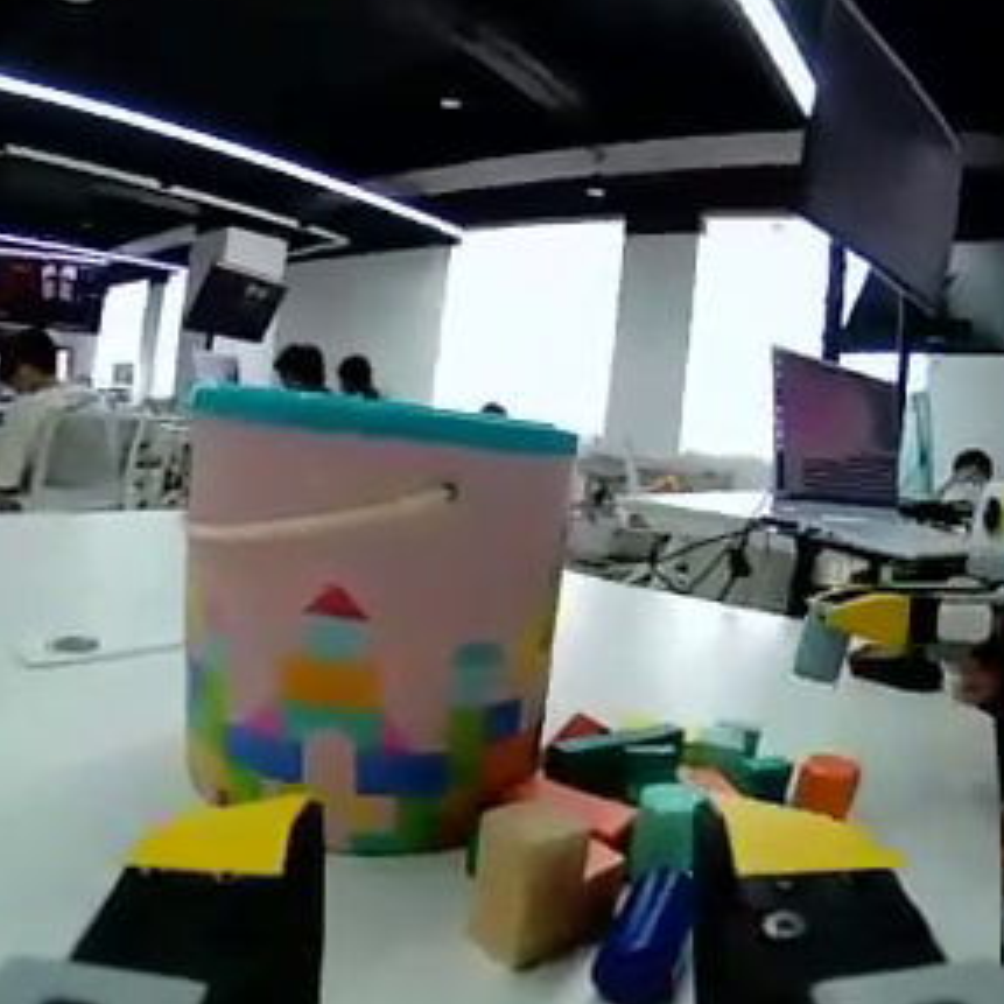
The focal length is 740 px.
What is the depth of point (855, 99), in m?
0.83
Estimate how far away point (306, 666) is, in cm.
29.5
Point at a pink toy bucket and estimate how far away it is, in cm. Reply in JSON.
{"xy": [376, 578], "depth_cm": 29.1}
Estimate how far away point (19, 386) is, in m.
2.20
